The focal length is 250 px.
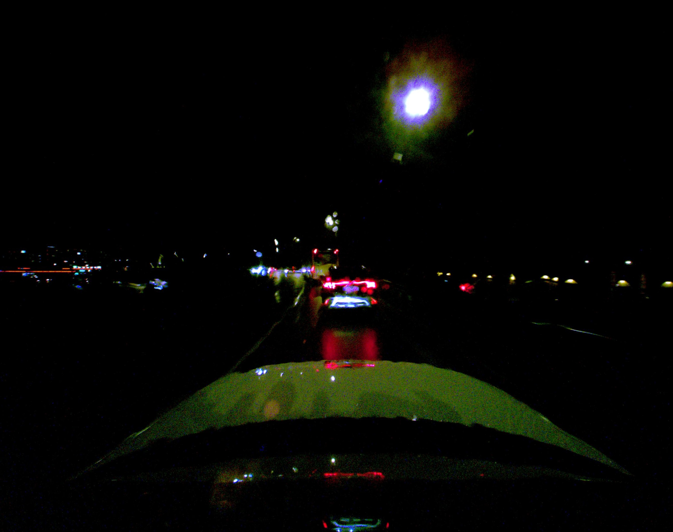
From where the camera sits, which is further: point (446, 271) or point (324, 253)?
point (324, 253)

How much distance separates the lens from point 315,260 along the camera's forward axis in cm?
2202

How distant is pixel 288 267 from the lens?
5781cm

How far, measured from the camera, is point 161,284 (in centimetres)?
1335

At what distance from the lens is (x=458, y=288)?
9.44m

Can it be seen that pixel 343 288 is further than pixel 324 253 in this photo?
No

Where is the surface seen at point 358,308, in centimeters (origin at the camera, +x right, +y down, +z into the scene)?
(48, 119, 694)

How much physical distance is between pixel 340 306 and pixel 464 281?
4999 millimetres

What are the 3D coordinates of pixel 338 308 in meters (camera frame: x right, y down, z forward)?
(-0.07, 1.19, 6.96)

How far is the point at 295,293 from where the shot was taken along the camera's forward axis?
1436cm

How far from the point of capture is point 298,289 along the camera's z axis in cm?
1731

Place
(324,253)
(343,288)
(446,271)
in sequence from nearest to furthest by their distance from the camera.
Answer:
1. (343,288)
2. (446,271)
3. (324,253)

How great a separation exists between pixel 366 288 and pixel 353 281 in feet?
1.33

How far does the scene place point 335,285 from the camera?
700 centimetres

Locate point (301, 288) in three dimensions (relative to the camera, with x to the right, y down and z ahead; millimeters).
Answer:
(-2860, 1686, 17944)

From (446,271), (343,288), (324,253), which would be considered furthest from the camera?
(324,253)

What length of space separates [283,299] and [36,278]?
787 centimetres

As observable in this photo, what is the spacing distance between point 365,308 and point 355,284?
2.40ft

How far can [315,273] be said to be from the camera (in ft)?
72.2

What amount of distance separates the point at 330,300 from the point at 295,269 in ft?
171

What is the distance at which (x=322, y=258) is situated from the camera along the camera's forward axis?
72.6ft

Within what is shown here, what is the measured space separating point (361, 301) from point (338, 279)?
2.93 ft
